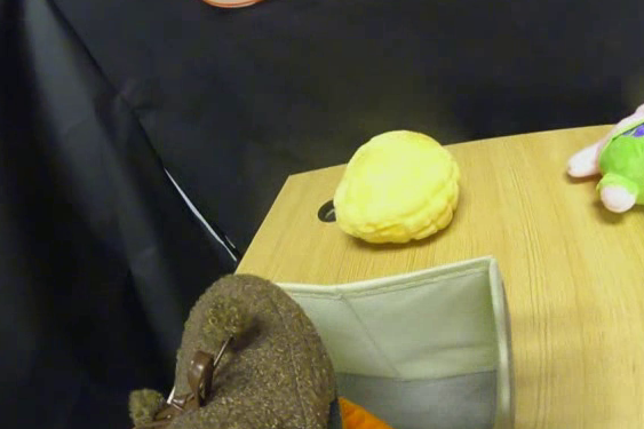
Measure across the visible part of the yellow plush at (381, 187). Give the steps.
Actual size ≈ 14.6 cm
Endpoints: (338, 187), (459, 187)
Size in the image = 459 − 338 = 121 px
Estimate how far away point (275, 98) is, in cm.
70.4
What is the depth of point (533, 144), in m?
0.516
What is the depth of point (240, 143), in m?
0.821
